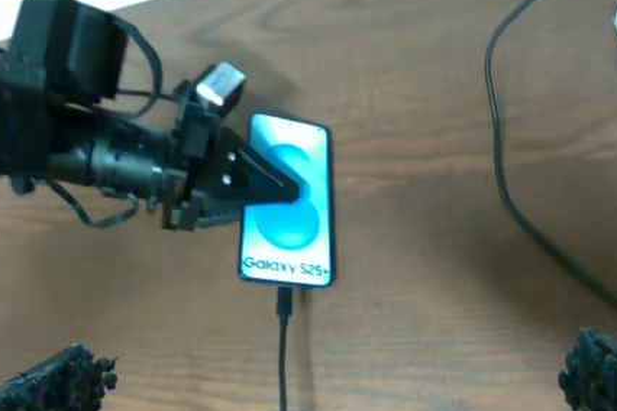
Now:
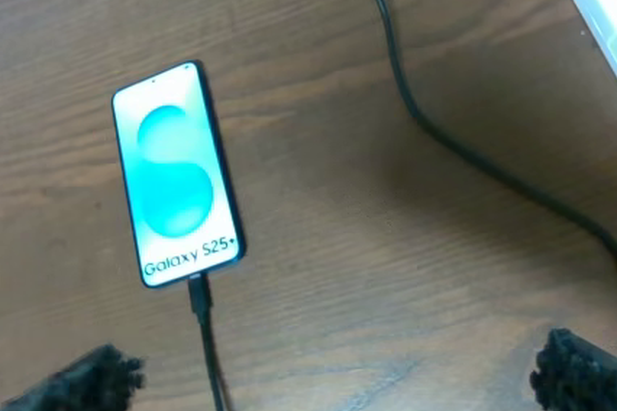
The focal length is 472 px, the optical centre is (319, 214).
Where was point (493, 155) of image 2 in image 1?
[568, 250]
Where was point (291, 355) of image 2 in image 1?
[359, 375]
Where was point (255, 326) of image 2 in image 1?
[335, 344]
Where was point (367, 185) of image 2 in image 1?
[453, 252]
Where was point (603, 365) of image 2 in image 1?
on the gripper
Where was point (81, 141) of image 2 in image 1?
hidden
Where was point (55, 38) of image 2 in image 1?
hidden
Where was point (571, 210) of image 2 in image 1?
out of view
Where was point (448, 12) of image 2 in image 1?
[550, 127]
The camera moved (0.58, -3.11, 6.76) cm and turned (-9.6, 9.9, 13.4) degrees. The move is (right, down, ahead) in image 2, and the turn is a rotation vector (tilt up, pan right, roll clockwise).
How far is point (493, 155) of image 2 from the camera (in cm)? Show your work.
Match in image 1: (568, 250)
Lens distortion: small
Without the rotation = (568, 250) rotated by (9.6, -9.9, -13.4) degrees = (467, 125)
Disparity in y = 125 - 155 = -30 px
Pixels from centre = 125 - 214 = -89 px
Depth = (focal length * move down - pixels from centre * move ahead) / disparity = (472 * (-3.11) - (-89) * 6.76) / (-30) = (-1467.92 - (-601.64)) / (-30) = -866.28 / (-30) = 28.9 cm
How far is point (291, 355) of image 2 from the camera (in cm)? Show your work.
Match in image 1: (359, 375)
Lens distortion: small
Without the rotation = (359, 375) rotated by (9.6, -9.9, -13.4) degrees = (303, 287)
Disparity in y = 287 - 355 = -68 px
Pixels from centre = 287 - 214 = 73 px
Depth = (focal length * move down - pixels from centre * move ahead) / disparity = (472 * (-3.11) - 73 * 6.76) / (-68) = (-1467.92 - 493.48) / (-68) = -1961.4 / (-68) = 28.8 cm
